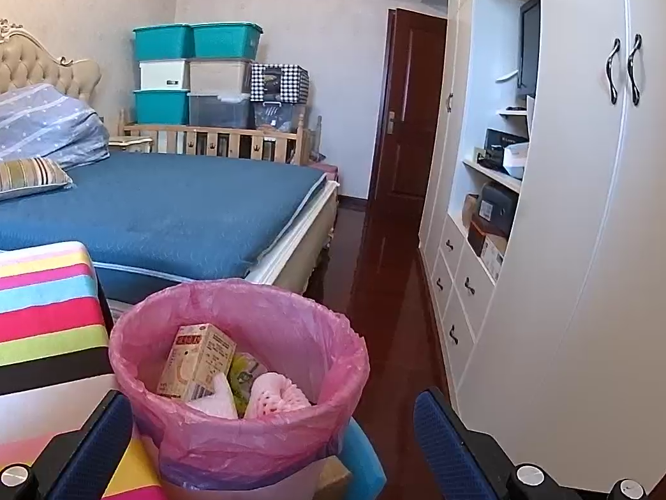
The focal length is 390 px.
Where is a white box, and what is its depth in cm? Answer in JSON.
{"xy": [170, 75], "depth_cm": 309.0}
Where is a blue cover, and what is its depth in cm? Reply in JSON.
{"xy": [155, 222], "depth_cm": 109.4}
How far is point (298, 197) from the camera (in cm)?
158.6
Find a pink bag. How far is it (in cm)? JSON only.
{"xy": [294, 334], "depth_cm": 44.9}
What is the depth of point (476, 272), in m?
1.26
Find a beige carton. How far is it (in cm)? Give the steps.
Pixel: (201, 352)
Edges: (169, 353), (223, 373)
Size in pixels = √((223 - 169)² + (373 - 353)²) = 58 px
Real size ≈ 6.4 cm
Distance from the camera = focal length × real size / size in pixels = 390 × 6.4 / 58 = 43.0 cm
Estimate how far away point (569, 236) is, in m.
0.61
